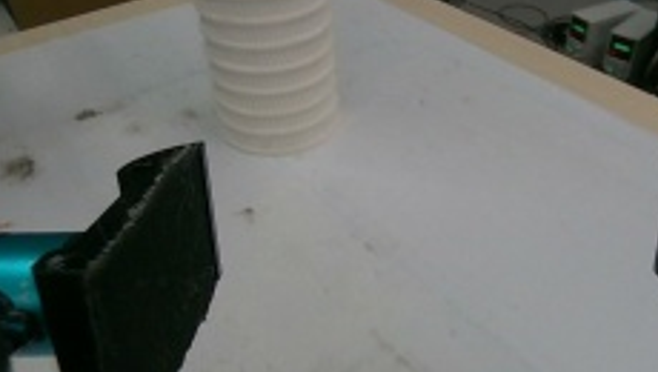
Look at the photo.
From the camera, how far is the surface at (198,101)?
45.6 cm
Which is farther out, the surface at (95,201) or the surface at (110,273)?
the surface at (95,201)
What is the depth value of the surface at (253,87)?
37.0 cm
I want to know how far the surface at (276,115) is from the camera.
38.0 cm
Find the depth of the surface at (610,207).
33.6 cm
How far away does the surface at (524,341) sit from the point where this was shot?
27.0 cm
